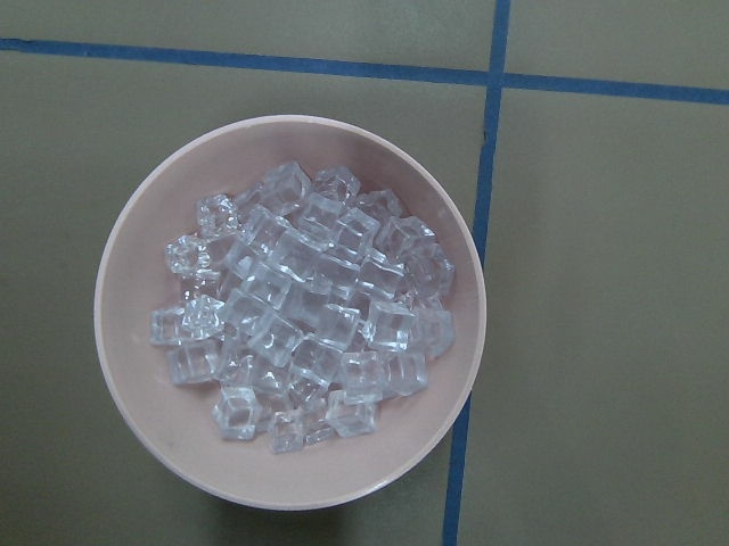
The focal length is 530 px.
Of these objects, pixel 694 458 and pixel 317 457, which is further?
pixel 694 458

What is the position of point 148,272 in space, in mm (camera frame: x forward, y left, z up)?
(307, 127, -1)

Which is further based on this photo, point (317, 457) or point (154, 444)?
point (317, 457)

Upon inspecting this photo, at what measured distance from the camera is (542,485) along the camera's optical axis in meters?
0.354

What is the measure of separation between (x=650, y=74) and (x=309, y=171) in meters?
0.240

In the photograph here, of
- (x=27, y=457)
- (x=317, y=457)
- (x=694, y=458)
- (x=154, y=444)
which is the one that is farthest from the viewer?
(x=27, y=457)

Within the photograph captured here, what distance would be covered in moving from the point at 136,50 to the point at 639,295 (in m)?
0.388

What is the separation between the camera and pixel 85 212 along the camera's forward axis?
0.375 metres

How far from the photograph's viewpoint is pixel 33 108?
37.8 centimetres

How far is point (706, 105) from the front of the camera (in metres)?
0.352

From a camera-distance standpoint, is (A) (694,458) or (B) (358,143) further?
(A) (694,458)

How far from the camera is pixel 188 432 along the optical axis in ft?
0.980

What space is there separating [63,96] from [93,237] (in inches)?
4.10

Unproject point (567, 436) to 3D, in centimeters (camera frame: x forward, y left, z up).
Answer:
(35.4, -13.6, -11.1)

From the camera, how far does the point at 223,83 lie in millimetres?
371

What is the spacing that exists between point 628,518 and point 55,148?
1.549ft

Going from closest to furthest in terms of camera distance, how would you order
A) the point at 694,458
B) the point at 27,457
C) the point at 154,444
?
the point at 154,444, the point at 694,458, the point at 27,457

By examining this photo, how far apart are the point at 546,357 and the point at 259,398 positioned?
0.191m

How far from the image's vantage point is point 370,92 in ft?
1.197

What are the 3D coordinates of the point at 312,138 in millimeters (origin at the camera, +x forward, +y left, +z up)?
(286, 29, 72)

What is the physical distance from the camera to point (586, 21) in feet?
1.172

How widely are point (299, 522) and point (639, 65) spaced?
0.388 metres

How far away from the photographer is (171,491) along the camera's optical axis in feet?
1.202
